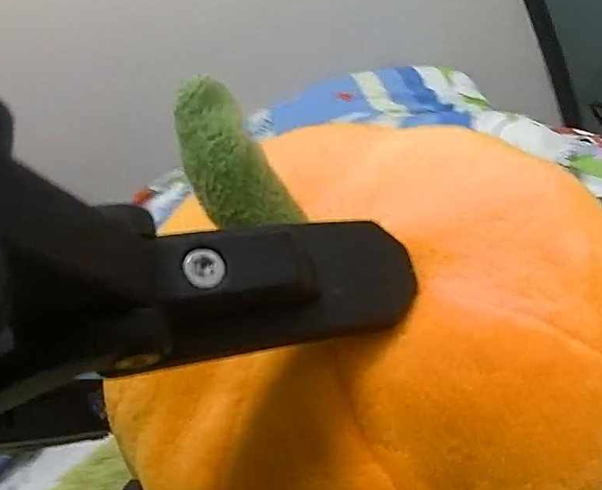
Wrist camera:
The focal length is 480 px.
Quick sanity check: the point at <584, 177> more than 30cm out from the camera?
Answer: Yes
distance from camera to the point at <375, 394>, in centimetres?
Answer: ~7.4cm
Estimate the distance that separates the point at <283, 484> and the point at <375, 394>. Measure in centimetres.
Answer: ~2.3cm
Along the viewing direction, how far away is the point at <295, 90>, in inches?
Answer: ~46.8in
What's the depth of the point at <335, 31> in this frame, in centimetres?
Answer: ~115.8cm
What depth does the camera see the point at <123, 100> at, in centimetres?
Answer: ~113.6cm
